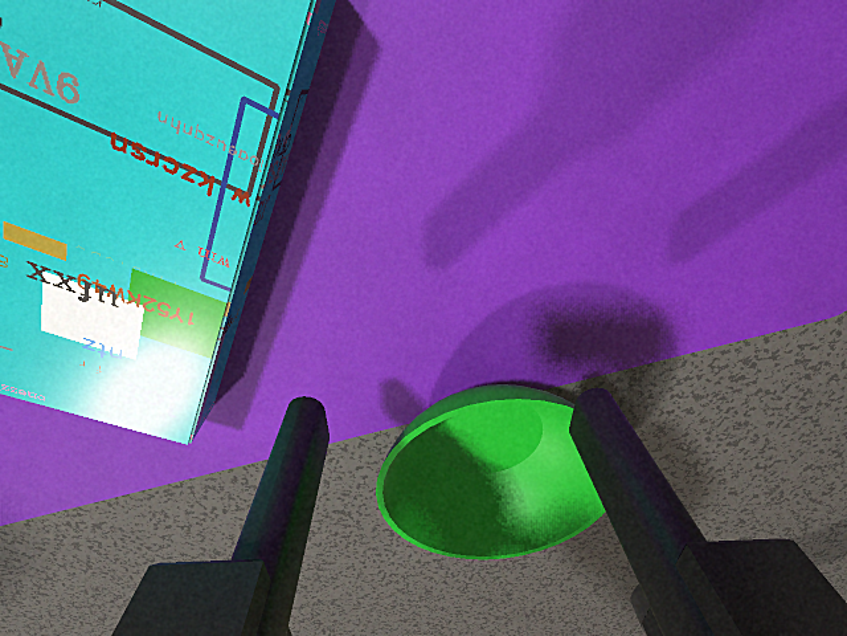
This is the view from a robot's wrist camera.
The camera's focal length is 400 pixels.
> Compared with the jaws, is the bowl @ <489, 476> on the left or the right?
right
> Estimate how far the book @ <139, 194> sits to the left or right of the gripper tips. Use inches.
left 3.7
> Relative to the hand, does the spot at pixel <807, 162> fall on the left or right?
right
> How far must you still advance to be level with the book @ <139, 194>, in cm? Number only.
2.6
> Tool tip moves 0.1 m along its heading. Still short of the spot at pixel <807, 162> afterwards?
no
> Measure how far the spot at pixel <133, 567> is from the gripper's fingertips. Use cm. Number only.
27.3
